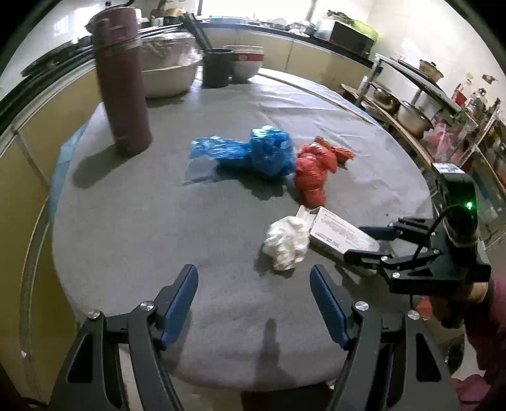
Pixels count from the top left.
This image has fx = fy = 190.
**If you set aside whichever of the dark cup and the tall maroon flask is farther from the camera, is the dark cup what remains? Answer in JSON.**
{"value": "no"}

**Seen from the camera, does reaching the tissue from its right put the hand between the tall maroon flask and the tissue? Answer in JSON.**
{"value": "no"}

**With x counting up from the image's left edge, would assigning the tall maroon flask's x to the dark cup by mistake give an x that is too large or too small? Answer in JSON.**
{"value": "too small"}

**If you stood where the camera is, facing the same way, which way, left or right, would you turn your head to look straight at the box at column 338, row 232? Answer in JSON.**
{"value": "right"}

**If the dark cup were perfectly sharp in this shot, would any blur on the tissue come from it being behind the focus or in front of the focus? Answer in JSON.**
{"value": "in front of the focus"}

